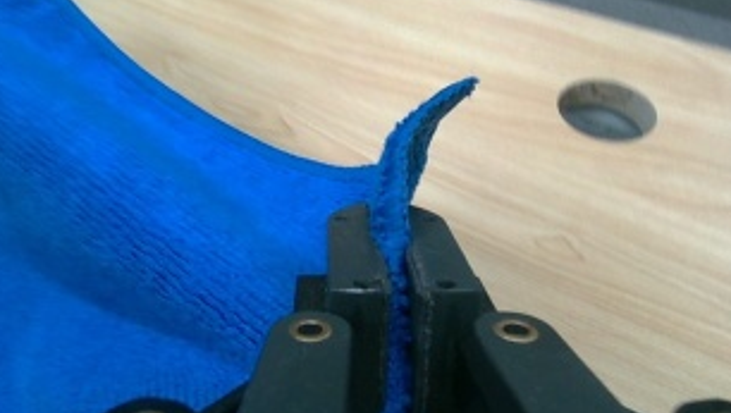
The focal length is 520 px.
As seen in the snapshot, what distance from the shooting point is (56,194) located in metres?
0.156

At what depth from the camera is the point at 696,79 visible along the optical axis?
30.0cm

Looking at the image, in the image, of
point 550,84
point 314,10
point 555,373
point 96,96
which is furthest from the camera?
point 314,10

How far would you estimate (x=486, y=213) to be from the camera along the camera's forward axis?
24.5cm

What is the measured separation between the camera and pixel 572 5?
54.17 inches

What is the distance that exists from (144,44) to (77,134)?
0.210 metres

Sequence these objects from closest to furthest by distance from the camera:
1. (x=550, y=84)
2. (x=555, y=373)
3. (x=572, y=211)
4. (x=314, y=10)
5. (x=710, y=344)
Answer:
(x=555, y=373)
(x=710, y=344)
(x=572, y=211)
(x=550, y=84)
(x=314, y=10)

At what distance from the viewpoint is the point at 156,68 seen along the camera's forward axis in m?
0.323

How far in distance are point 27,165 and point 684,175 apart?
0.277 metres

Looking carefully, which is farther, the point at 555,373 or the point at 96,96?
the point at 96,96

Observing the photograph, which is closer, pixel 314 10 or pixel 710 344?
pixel 710 344

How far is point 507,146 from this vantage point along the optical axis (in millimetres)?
271

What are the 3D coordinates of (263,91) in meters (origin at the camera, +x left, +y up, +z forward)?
(0.060, 0.068, 0.305)

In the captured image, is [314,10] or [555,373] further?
[314,10]

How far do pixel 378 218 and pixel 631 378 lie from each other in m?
0.150

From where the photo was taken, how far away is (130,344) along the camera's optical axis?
0.170 m

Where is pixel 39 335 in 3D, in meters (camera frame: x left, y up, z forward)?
(0.119, -0.047, 0.182)

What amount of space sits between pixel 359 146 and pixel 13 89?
15.8 cm

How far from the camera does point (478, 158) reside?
0.266 metres

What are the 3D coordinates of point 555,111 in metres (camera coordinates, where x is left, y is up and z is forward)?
(-0.102, 0.052, 0.287)

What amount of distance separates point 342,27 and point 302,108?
82 mm

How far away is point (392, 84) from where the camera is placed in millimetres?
305

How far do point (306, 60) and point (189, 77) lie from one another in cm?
7.3
